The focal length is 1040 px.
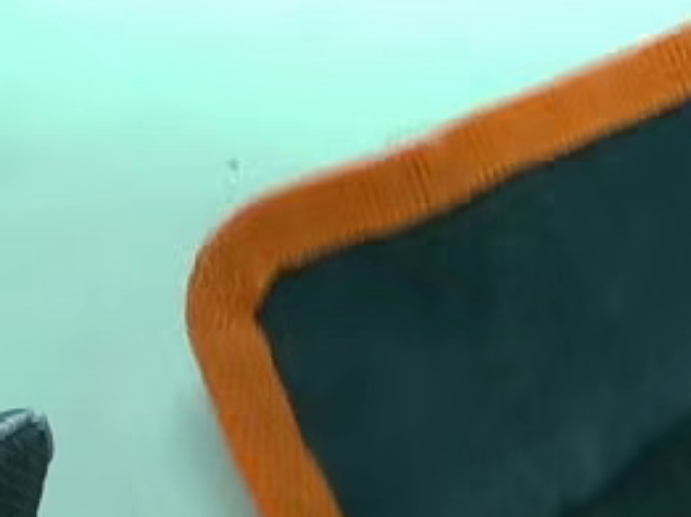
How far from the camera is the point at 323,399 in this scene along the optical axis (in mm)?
132

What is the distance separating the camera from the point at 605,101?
171mm

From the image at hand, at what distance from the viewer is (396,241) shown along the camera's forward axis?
0.145m

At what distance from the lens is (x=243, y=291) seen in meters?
0.131

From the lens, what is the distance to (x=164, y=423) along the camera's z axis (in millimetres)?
135

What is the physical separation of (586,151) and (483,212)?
2.4 centimetres

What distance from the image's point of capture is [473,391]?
0.463 ft

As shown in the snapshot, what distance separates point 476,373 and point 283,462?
1.27 inches

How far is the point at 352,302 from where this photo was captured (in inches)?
5.46

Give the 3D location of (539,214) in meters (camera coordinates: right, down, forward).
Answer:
(0.029, -0.006, 0.158)

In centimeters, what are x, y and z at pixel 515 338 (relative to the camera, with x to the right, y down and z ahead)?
(2.4, 1.2, 14.8)

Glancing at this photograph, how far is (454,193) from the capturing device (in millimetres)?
152

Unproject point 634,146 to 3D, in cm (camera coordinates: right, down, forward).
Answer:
(4.6, -1.8, 17.1)

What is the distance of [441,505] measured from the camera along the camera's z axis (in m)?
0.130
